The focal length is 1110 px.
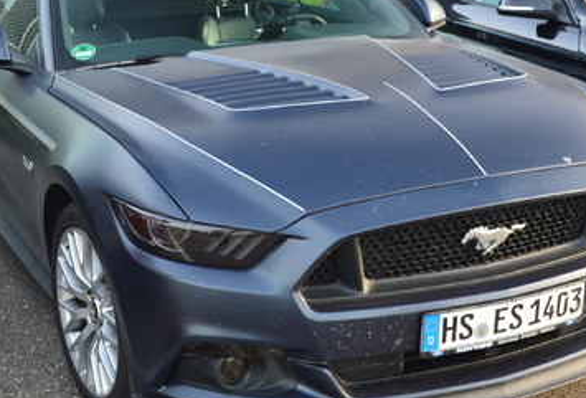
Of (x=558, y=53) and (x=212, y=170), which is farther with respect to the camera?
(x=558, y=53)

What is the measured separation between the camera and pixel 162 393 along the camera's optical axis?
121 inches

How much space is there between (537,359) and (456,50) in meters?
1.47

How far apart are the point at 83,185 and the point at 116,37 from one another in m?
0.99

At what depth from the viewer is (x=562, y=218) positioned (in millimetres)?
3221

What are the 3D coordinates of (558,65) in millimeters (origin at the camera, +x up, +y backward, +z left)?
(664, -5414, -1320)

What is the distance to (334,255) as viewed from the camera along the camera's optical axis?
295 centimetres

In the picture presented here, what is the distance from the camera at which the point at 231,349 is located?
2.95 meters

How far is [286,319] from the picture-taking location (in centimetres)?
287

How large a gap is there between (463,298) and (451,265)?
0.43 feet

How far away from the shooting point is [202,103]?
3.50 meters

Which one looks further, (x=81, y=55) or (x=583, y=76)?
(x=583, y=76)

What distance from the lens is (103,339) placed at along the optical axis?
3393 mm

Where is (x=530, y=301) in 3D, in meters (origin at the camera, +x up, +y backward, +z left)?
(-0.28, -3.04, -0.66)

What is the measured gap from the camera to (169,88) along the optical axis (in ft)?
12.0

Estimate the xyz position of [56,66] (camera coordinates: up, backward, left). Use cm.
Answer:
(48, -403, 85)

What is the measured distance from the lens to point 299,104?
3.47 meters

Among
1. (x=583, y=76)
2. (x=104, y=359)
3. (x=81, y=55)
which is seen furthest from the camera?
(x=583, y=76)

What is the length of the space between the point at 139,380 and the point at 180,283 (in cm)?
34

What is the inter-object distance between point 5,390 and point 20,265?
1.32m

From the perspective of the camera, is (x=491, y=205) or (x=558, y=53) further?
(x=558, y=53)

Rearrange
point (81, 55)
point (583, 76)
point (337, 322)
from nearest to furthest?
point (337, 322) → point (81, 55) → point (583, 76)

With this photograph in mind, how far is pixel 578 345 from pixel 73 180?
1590 mm
